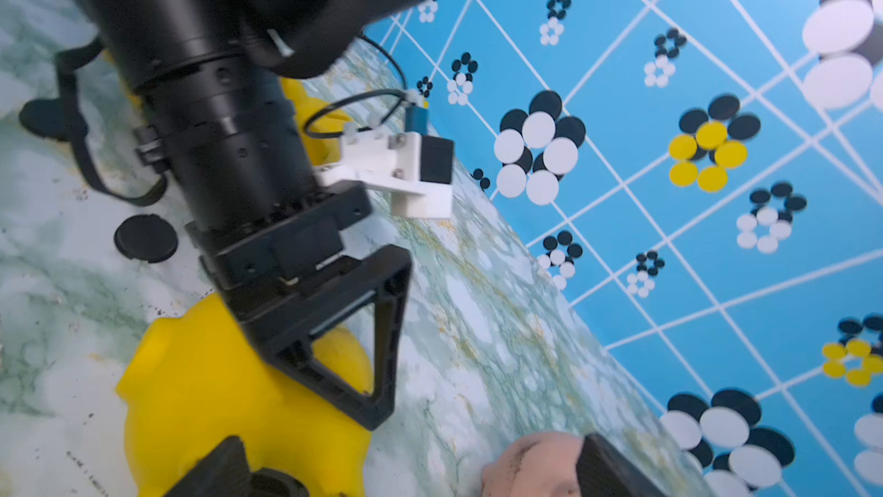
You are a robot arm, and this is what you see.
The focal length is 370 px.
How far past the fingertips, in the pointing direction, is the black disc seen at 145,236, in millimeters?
166
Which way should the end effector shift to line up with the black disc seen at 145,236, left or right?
left
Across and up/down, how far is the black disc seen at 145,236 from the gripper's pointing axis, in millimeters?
left: 180; down: 21
